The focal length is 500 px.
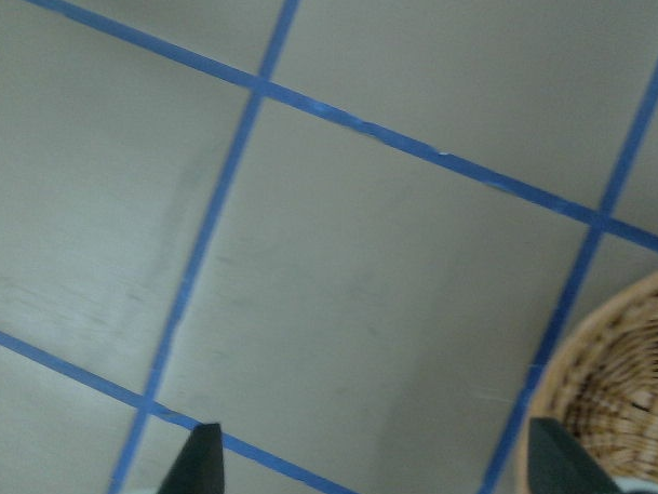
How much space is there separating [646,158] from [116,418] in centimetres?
39.9

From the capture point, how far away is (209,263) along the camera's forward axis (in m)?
0.349

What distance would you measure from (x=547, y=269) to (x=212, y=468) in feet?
0.849

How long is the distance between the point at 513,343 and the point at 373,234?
11.6 cm

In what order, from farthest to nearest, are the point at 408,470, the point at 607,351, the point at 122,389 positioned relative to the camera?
the point at 122,389 → the point at 408,470 → the point at 607,351

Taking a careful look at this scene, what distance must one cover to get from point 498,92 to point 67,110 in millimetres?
294

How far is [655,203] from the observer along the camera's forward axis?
0.312 m

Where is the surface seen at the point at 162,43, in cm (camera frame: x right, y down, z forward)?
(-11.3, -13.9, 34.5)

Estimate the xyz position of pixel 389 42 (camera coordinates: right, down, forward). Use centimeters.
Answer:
(3.9, -13.3, 32.7)

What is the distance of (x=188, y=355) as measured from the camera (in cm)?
35.4

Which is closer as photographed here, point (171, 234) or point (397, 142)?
point (397, 142)

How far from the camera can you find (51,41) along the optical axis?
13.96 inches

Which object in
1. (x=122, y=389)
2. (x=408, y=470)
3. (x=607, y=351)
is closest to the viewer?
(x=607, y=351)

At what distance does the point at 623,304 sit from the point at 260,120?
0.795 ft

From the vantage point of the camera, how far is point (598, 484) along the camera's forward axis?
0.109m

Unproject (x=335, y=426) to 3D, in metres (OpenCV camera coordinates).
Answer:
(0.004, 0.123, 0.344)

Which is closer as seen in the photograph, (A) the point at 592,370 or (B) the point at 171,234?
(A) the point at 592,370

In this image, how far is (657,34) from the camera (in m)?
0.307

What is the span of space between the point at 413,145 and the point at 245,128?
0.113 m

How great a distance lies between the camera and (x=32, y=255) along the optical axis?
365 mm

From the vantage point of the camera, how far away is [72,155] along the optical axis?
0.357 meters

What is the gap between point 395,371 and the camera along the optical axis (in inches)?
13.27

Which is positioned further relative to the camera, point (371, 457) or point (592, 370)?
point (371, 457)
